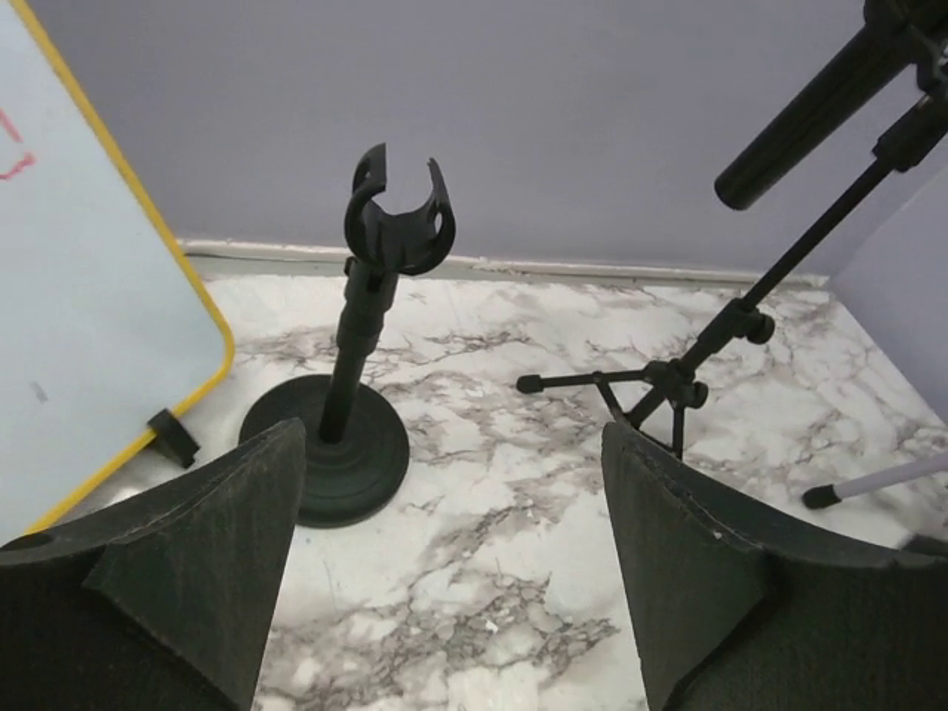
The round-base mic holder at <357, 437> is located 25 centimetres from the end effector's fingertips.
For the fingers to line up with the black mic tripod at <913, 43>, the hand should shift 23 centimetres right.
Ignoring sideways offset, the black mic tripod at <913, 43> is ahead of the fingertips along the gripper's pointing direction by 24 centimetres.
